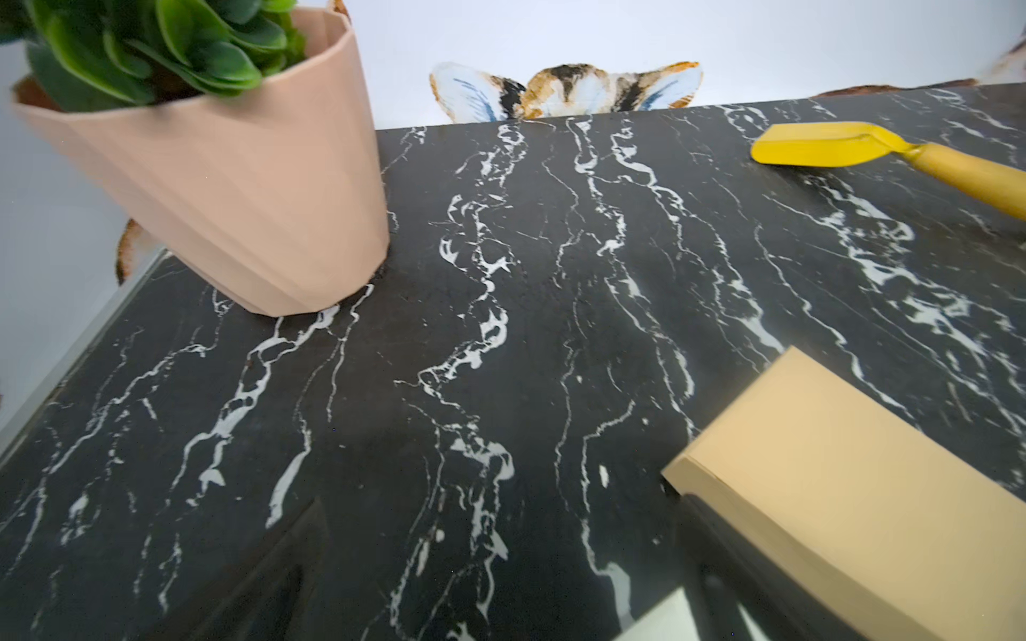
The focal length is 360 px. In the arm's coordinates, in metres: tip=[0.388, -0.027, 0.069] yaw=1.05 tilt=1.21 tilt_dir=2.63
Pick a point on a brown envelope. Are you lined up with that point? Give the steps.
Brown envelope: pixel (832, 500)
Where the gripper would land if it went straight down: (507, 561)
Gap right in the picture ≈ 0.133 m
Gap up in the picture ≈ 0.019 m
Picture right, in the arm's axes = (cos(yaw), sin(yaw)) = (cos(1.05), sin(1.05)) = (0.498, 0.867)
Picture up, in the arm's axes = (-sin(yaw), cos(yaw)) = (-0.867, 0.498)
Move = gap right × picture right + gap up × picture up = 0.133 × (0.498, 0.867) + 0.019 × (-0.867, 0.498) = (0.050, 0.125) m
Goal = tip + move = (0.388, -0.027) + (0.050, 0.125) = (0.438, 0.098) m
Distance to move = √(0.050² + 0.125²) = 0.135 m
Lined up (within 0.02 m)? 0.135 ≥ 0.02, so no
